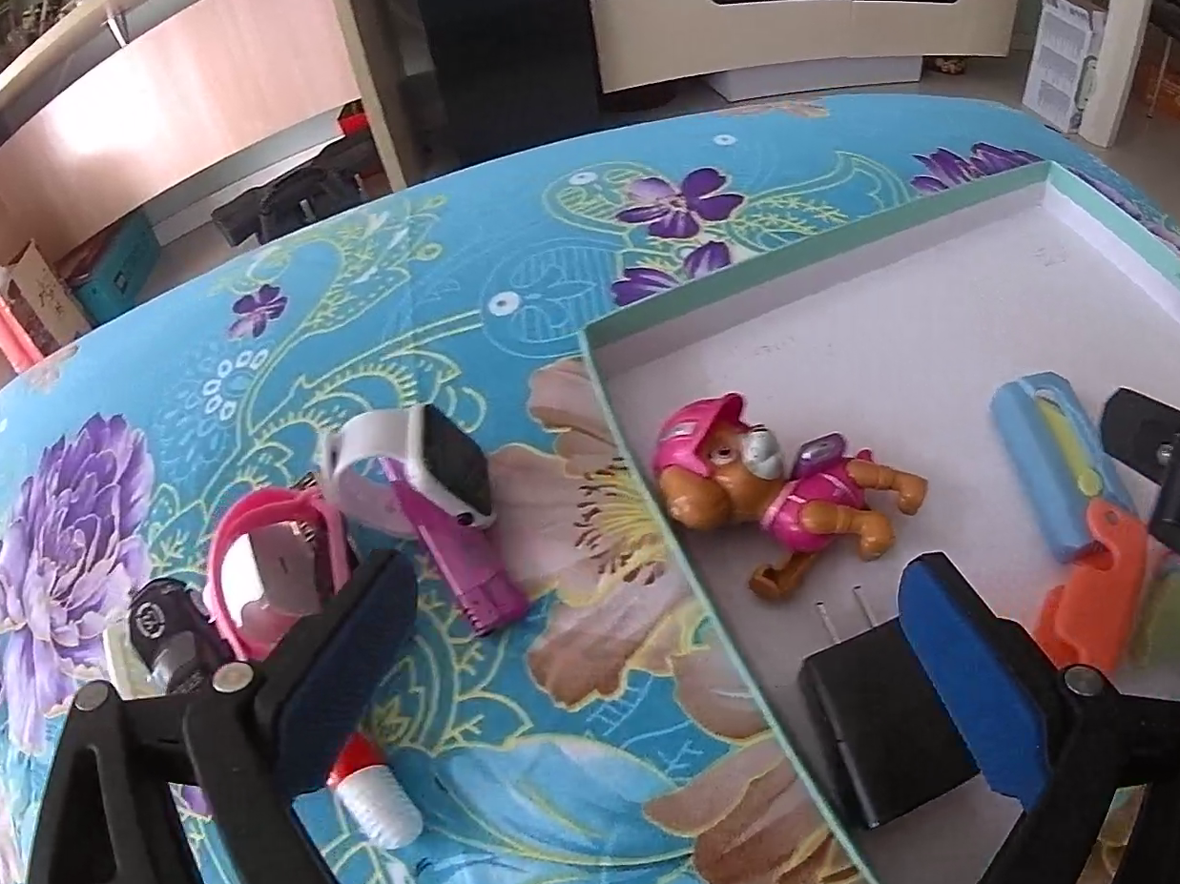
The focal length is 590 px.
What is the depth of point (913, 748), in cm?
11.4
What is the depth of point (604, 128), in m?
1.286
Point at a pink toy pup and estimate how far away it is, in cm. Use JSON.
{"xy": [768, 491], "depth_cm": 16.7}
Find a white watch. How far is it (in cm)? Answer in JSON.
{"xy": [424, 474], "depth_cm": 16.4}
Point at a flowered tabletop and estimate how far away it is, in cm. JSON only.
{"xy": [261, 300], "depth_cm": 28.6}
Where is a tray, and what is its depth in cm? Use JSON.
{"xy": [834, 274], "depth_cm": 25.3}
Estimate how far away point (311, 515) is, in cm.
17.4
